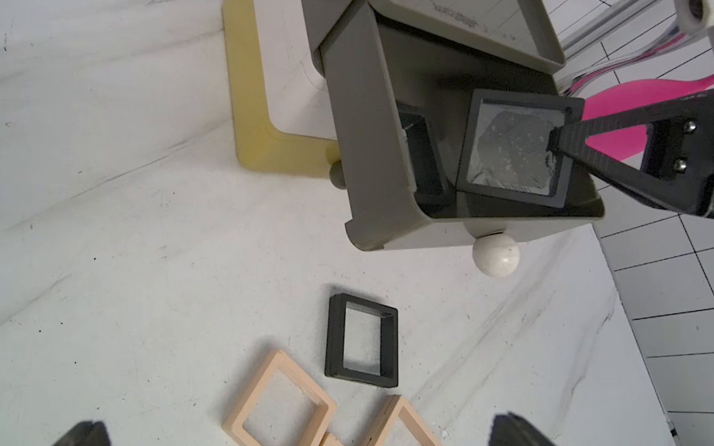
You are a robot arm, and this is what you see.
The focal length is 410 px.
Question: Tell me the distance between the camera and point (272,358).
(A) 21.9 centimeters
(B) 33.6 centimeters
Answer: B

Question: Distance of point (678,281) from the lens?
(A) 75.8 centimeters
(B) 33.8 centimeters
(C) 22.6 centimeters
(D) 50.7 centimeters
Answer: A

Question: Estimate depth: point (110,281).
(A) 6.7 centimeters
(B) 28.4 centimeters
(C) 13.8 centimeters
(D) 58.7 centimeters
Answer: B

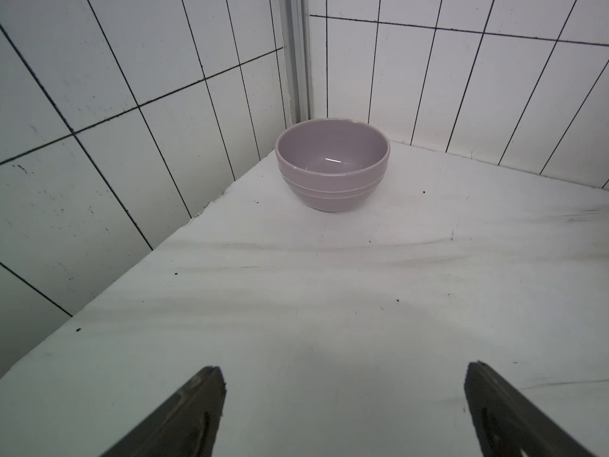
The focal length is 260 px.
Question: Tell me the distance between the camera and point (501,143).
(A) 15.9 centimeters
(B) 72.3 centimeters
(C) 33.9 centimeters
Answer: C

Question: Distance of point (483,227) from the lens?
(A) 12.3 centimeters
(B) 24.2 centimeters
Answer: B

Question: Estimate depth: point (418,131).
(A) 25.7 centimeters
(B) 39.1 centimeters
Answer: B

